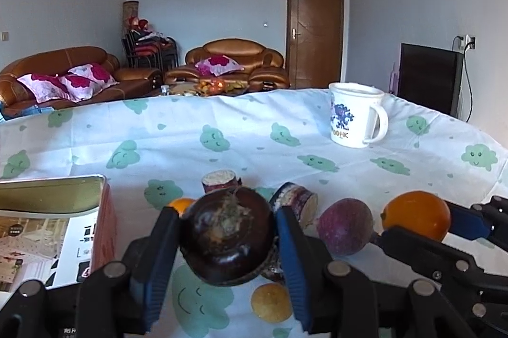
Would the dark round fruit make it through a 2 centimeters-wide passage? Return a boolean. false
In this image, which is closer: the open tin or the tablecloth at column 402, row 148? the open tin
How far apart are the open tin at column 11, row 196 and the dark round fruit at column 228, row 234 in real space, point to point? approx. 26.7 centimeters
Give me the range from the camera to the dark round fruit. approx. 10.8 centimeters
